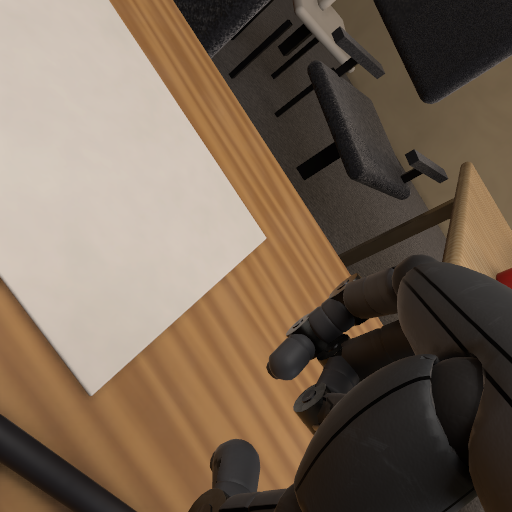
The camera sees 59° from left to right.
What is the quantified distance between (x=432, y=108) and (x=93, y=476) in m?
4.255

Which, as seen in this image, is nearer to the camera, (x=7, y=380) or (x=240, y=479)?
(x=240, y=479)

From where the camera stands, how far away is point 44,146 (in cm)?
30.2

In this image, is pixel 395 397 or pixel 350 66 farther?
pixel 350 66

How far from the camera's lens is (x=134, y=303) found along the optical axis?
303 mm

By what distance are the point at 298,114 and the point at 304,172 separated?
39.08 inches

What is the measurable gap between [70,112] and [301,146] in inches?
95.86

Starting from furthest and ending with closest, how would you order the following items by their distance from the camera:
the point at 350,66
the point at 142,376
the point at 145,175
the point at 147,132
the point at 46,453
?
the point at 350,66 > the point at 147,132 > the point at 145,175 > the point at 142,376 > the point at 46,453

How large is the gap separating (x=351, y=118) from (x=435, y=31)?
43.2 cm

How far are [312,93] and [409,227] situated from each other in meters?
1.611

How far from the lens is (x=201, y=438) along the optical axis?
30.2cm

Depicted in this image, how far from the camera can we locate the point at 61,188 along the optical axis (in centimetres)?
29.8

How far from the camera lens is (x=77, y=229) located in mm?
294

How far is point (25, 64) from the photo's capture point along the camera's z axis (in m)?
0.320

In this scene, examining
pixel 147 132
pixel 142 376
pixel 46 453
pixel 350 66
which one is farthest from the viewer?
pixel 350 66

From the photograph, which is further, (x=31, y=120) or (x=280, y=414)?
(x=280, y=414)

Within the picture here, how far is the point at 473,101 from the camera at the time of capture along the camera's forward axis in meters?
3.761

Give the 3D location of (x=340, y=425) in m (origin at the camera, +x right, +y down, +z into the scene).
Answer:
(0.015, 0.031, 0.081)

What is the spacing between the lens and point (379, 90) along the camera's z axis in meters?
4.033

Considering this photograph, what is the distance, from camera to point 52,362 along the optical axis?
9.82 inches

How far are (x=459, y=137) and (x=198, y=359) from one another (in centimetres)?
417.0

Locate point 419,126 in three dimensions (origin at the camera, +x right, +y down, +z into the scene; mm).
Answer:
(1464, -1159, 4013)

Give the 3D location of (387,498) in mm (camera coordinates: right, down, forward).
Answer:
(21, 40, 73)
